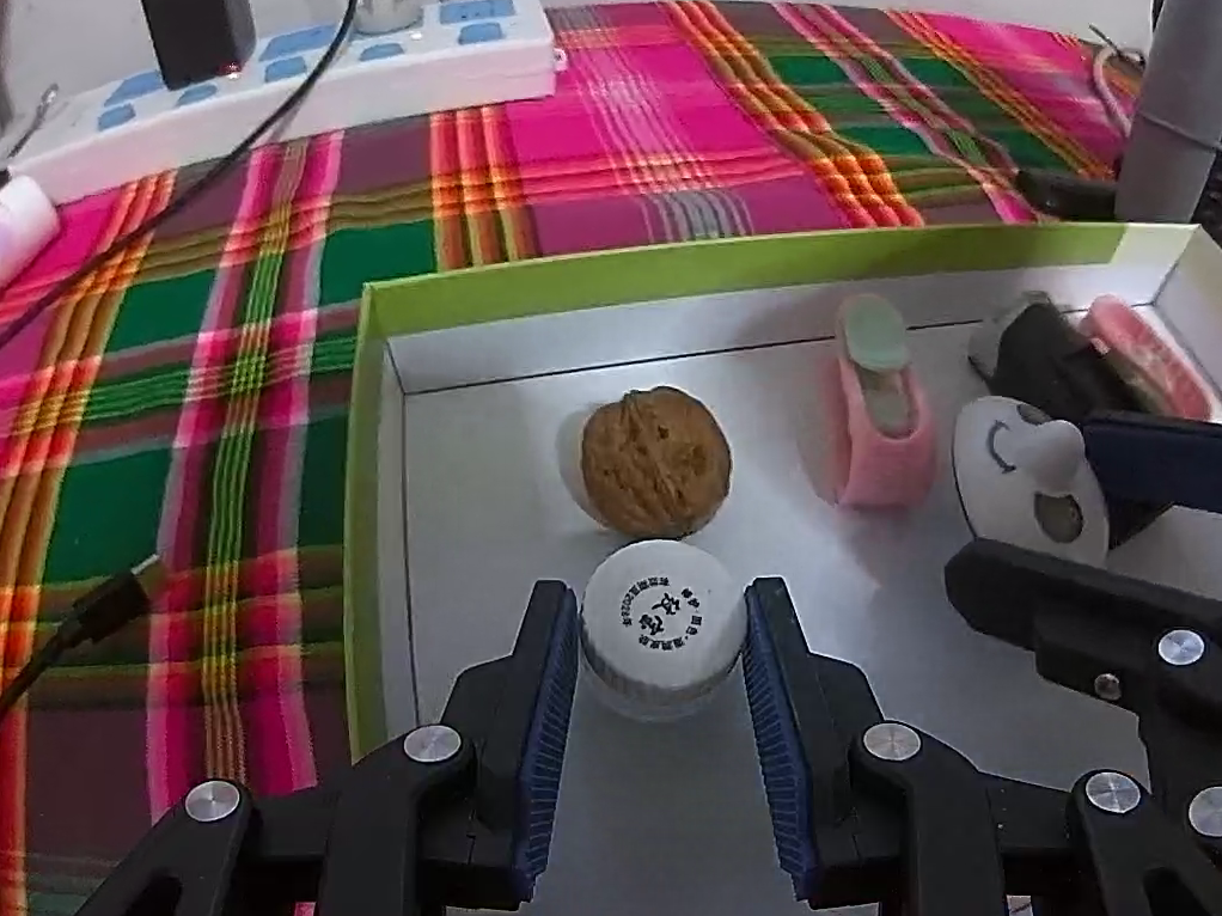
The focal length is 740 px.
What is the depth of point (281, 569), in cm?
13.8
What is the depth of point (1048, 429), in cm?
12.4
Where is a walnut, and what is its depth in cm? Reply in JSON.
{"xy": [655, 460], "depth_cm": 13.5}
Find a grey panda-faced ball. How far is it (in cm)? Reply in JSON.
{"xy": [1024, 470], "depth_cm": 12.1}
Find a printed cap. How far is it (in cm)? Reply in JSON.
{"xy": [659, 620], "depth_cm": 11.1}
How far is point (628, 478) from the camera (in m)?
0.14
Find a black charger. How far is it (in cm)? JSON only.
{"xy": [194, 7], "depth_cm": 21.9}
